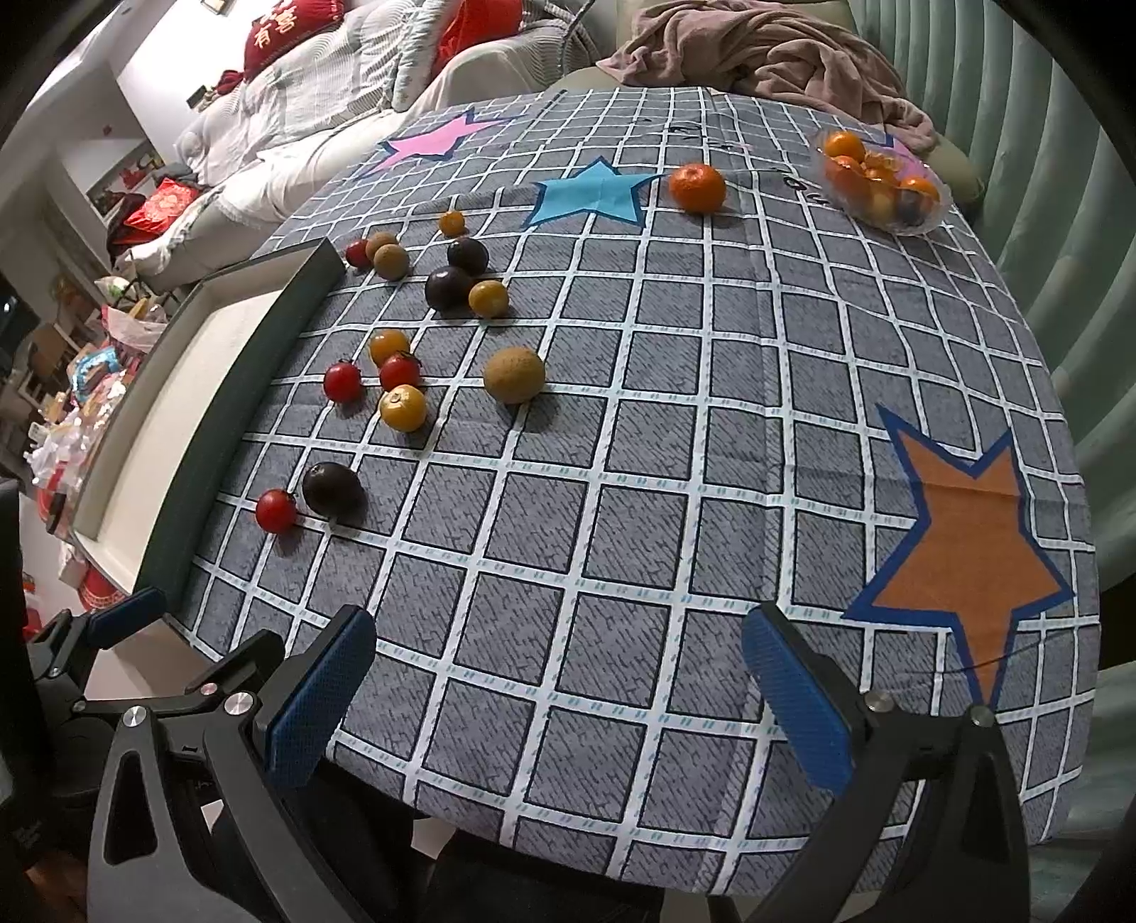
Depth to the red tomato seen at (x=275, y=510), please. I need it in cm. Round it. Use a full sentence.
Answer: The range from the camera to the red tomato seen at (x=275, y=510) is 18 cm.
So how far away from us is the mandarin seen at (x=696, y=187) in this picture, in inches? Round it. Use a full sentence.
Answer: The distance between the lens and the mandarin seen at (x=696, y=187) is 9 in.
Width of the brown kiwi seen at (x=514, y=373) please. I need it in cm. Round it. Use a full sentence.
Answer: To fit around the brown kiwi seen at (x=514, y=373), the fingers should spread 3 cm.
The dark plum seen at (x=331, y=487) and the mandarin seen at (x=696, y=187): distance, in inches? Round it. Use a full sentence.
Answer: A string stretched from the dark plum seen at (x=331, y=487) to the mandarin seen at (x=696, y=187) would measure 11 in.
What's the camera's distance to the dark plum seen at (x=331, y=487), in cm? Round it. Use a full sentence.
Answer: Looking through the camera, the dark plum seen at (x=331, y=487) is about 18 cm away.
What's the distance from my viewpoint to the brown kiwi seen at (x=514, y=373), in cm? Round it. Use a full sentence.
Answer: The depth of the brown kiwi seen at (x=514, y=373) is 18 cm.
